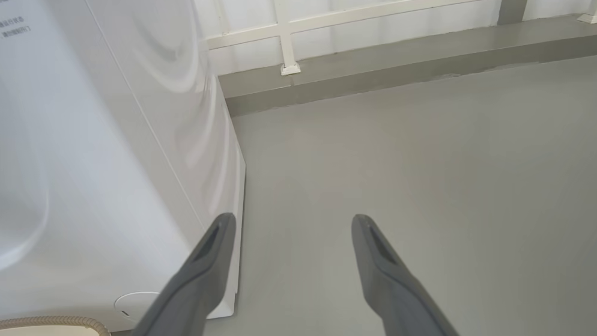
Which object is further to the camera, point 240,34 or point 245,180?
point 240,34

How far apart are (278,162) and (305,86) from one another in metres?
0.376

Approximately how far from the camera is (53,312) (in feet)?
1.351

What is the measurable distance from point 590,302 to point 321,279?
1.354 ft

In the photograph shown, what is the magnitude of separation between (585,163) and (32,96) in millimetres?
965

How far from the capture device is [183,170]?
0.372 m

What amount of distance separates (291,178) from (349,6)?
72.7 cm

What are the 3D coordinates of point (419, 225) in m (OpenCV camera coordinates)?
(0.244, 0.118, 0.601)

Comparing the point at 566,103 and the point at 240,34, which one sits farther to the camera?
the point at 240,34

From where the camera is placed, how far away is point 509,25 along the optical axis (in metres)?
1.228

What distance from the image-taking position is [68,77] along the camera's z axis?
8.75 inches

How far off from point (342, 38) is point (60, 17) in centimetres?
114.8

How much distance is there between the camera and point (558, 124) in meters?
0.802

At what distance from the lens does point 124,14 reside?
0.977ft

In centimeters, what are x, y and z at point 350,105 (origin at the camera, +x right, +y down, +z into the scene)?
(18.0, -21.6, 108.1)

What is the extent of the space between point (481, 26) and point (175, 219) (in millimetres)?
1402

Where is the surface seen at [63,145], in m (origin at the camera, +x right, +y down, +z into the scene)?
(-0.208, -0.021, 0.253)

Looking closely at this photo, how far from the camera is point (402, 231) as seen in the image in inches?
23.38

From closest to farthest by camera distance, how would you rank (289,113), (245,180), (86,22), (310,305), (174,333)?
(174,333)
(86,22)
(310,305)
(245,180)
(289,113)

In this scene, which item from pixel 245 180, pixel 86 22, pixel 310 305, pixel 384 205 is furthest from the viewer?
pixel 245 180

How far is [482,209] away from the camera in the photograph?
0.612m

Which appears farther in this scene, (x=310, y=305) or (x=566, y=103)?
(x=566, y=103)

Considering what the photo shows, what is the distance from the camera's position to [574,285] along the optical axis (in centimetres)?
45.5
